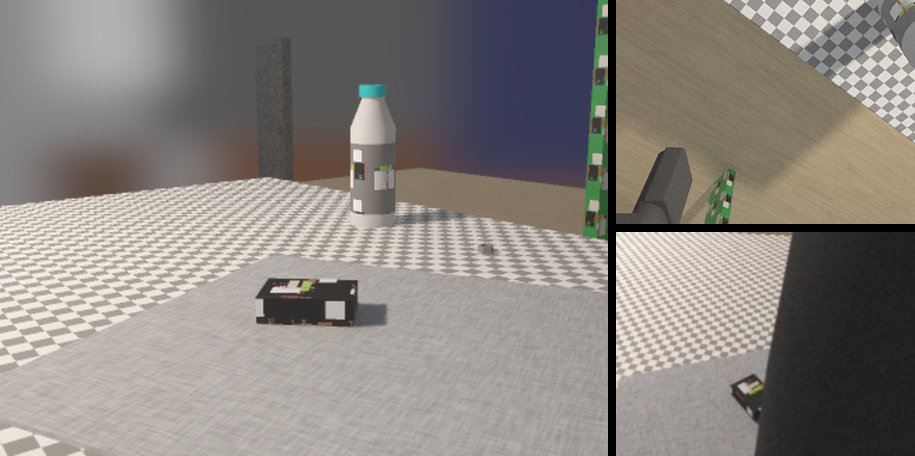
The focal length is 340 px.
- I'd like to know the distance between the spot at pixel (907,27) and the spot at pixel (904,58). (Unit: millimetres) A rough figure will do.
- 132 millimetres.
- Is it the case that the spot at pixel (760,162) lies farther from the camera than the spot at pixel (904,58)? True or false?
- True.
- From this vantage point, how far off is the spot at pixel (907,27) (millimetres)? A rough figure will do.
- 290 millimetres.
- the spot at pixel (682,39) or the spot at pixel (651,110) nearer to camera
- The spot at pixel (682,39).
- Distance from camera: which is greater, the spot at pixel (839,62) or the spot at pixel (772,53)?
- The spot at pixel (772,53).
